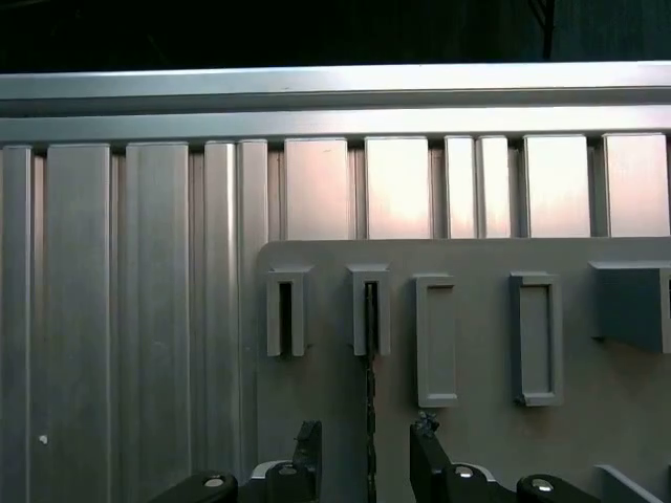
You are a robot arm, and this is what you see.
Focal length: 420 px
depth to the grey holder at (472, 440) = 7.7in
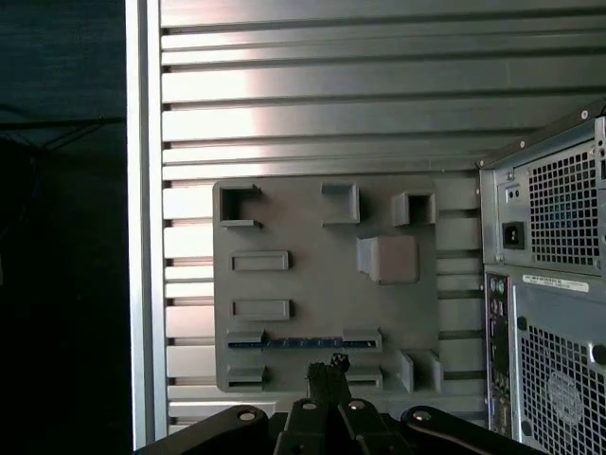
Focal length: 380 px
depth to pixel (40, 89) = 50.0in
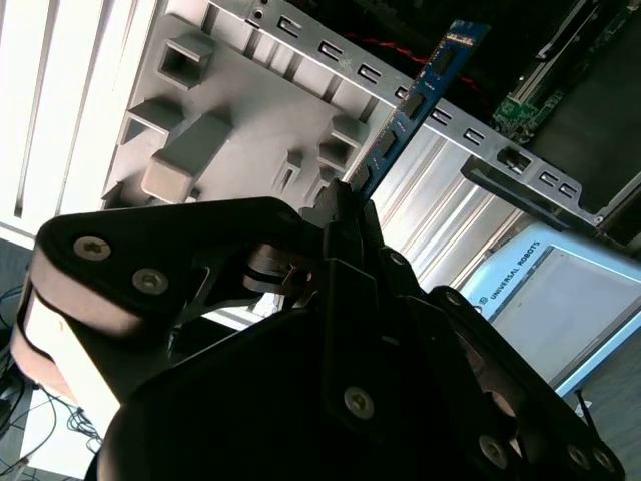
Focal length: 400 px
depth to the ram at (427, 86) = 5.8in
